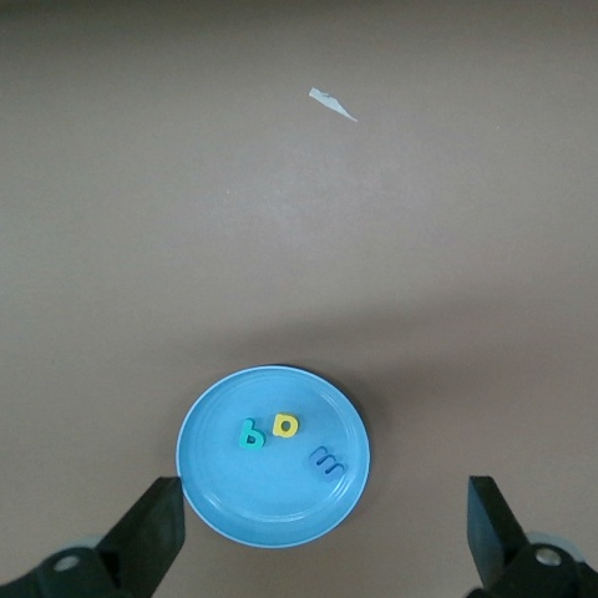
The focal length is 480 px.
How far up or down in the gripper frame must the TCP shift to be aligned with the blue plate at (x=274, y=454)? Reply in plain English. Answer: Go 12.8cm down.
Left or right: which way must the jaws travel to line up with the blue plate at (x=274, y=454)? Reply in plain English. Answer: The answer is left.
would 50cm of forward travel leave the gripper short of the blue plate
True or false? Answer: false
